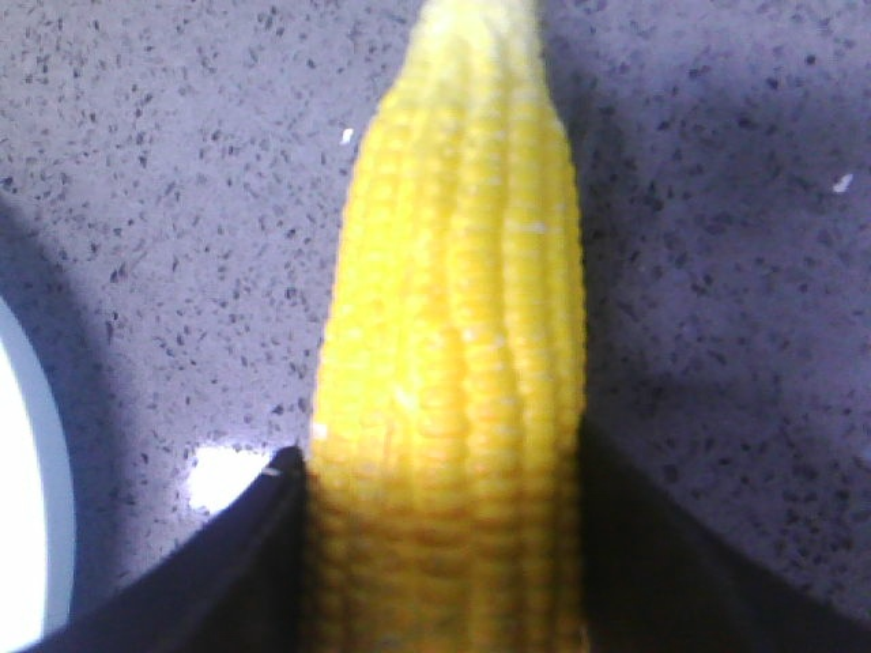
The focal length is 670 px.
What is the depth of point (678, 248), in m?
0.137
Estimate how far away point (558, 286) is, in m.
0.104
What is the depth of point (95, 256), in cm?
15.9
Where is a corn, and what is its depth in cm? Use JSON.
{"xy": [442, 547], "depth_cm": 9.0}
